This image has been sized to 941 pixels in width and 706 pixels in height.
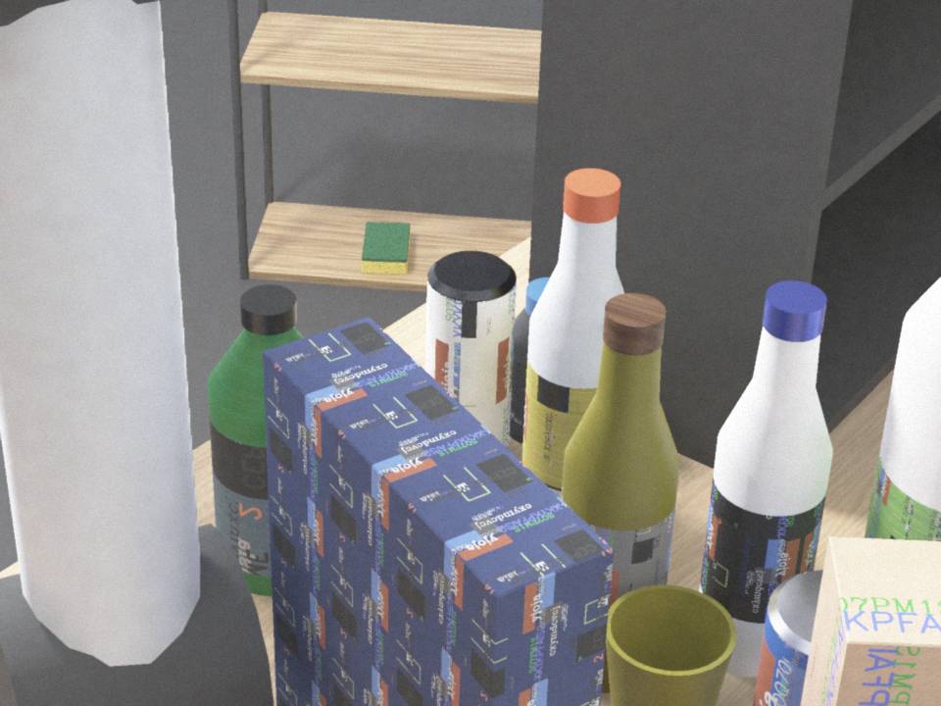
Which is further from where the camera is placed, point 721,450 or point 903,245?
point 903,245

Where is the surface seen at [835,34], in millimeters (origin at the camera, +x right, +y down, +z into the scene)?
(193, -168, 1062)

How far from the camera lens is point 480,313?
1178 millimetres

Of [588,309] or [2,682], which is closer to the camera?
[2,682]

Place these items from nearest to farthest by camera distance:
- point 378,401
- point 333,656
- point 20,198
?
1. point 20,198
2. point 378,401
3. point 333,656

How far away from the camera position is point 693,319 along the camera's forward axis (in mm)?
1212

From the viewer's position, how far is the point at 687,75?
3.715ft

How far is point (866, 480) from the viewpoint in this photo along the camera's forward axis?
1254mm

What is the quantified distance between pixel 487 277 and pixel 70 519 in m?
0.40

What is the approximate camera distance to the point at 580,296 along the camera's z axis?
110.8cm

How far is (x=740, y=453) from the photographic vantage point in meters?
1.03

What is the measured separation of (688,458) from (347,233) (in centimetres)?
143.0

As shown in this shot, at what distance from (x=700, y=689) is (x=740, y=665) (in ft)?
0.33

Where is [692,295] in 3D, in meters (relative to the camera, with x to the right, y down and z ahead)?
(0.133, -0.034, 1.204)

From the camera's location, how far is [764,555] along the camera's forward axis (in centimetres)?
105.8

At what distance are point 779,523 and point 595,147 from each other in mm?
274

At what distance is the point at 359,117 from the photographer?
2933 millimetres
